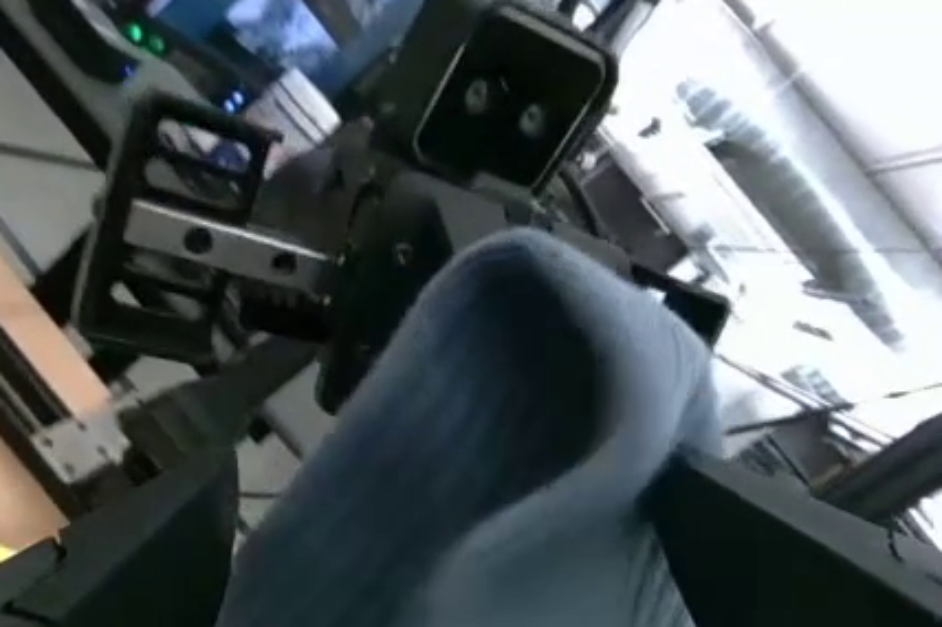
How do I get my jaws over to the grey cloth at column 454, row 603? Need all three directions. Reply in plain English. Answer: Relative to the gripper's fingertips, the grey cloth is positioned 0.001m right, 0.010m down and 0.019m back.
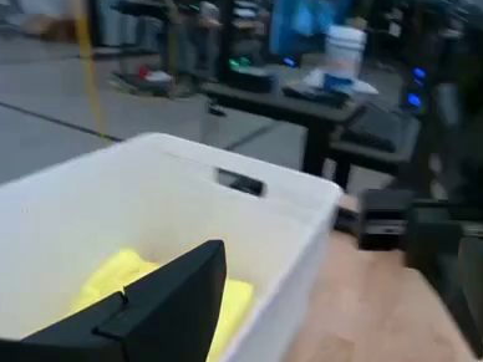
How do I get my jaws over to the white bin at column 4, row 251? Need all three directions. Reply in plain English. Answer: Relative to the gripper's fingertips, the white bin is positioned 0.315m left, 0.150m down and 0.260m forward.
